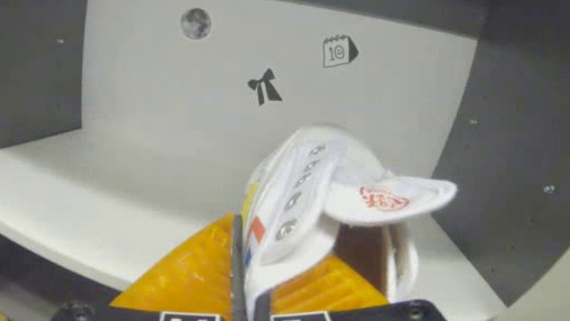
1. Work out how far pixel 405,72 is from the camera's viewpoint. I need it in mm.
Somewhere near 379 mm.
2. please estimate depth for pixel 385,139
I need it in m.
Its depth is about 0.423 m.
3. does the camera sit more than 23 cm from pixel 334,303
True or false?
false
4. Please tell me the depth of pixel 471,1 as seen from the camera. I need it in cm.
I'd say 32.6 cm.
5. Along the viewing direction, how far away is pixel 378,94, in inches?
About 15.6 in.
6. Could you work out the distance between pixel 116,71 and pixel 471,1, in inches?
I get 17.9 in.
